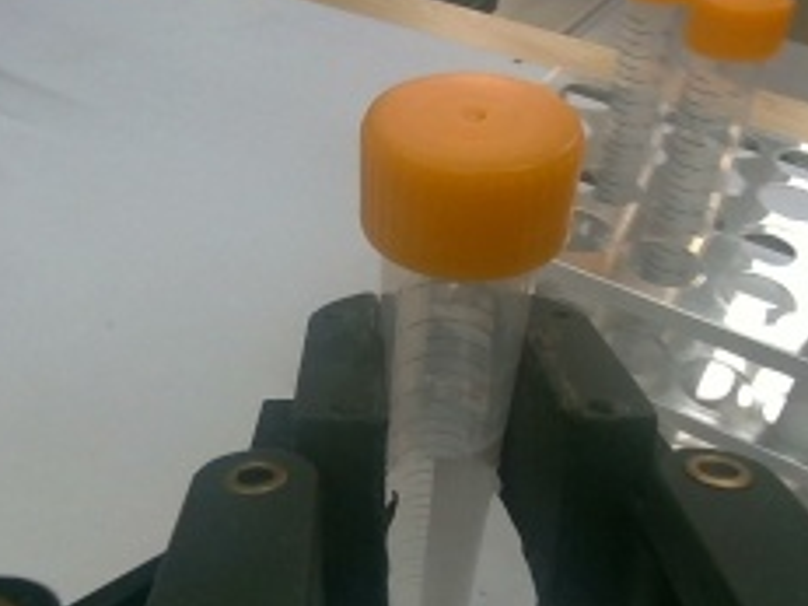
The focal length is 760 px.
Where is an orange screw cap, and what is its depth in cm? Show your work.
Location: (739, 15)
Edge pixels: (690, 21), (788, 21)
Apparent span = 788 − 690 = 98 px
Real span ≈ 2.0 cm
Distance = focal length × real span ÷ apparent span = 760 × 2.0 ÷ 98 = 15.5 cm
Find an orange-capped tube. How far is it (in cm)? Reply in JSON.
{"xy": [473, 138], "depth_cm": 6.4}
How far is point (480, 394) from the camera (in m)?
0.083
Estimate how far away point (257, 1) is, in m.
0.469
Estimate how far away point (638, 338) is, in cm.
19.2
